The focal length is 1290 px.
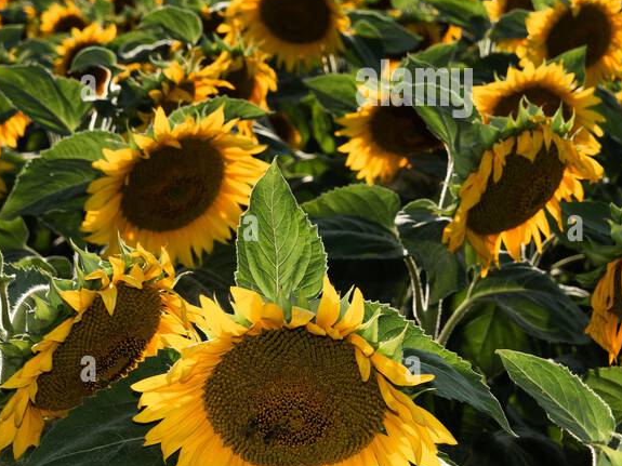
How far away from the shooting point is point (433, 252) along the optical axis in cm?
264

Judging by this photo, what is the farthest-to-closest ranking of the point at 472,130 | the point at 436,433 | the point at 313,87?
the point at 313,87, the point at 472,130, the point at 436,433

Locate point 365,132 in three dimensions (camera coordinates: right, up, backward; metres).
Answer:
(0.15, 0.28, -3.59)

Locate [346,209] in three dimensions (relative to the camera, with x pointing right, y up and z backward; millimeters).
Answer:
(74, 49, -2666)

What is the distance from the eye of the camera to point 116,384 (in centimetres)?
170

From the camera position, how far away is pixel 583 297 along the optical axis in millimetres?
2846

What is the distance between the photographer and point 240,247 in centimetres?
158

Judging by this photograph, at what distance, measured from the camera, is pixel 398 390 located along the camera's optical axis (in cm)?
161

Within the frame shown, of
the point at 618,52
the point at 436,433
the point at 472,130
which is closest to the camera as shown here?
the point at 436,433

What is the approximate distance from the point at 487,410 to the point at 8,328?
822 millimetres

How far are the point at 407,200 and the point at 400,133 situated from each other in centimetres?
19

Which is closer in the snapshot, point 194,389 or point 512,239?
point 194,389

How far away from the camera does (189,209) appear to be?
9.61 ft

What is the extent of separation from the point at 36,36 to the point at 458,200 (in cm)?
396

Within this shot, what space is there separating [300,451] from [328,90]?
6.89 feet

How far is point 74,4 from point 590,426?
16.7ft

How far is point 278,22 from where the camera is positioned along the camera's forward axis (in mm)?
4673

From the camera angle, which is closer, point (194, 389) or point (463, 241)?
point (194, 389)

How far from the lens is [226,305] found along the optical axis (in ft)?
9.41

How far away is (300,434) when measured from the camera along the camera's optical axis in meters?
1.66

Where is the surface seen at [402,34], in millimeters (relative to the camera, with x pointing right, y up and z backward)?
(321, 698, -4473)

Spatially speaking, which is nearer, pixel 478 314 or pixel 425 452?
pixel 425 452

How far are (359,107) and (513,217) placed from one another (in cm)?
99
